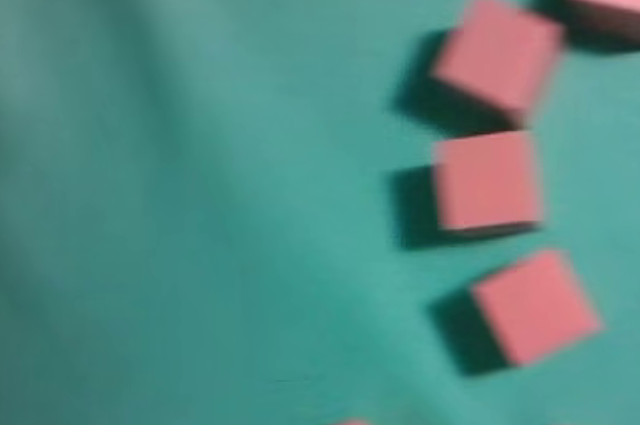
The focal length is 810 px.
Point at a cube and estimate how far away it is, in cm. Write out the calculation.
Location: (501, 55)
Edge pixels: (453, 33), (545, 79)
Size in the image = sqrt((545 - 453)^2 + (79 - 33)^2) = 103 px
Real size ≈ 3.5 cm
Distance = focal length * real size / size in the image = 810 * 3.5 / 103 = 27.5 cm
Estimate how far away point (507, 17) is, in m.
0.27
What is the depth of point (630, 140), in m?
0.29
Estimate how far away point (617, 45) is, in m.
0.29
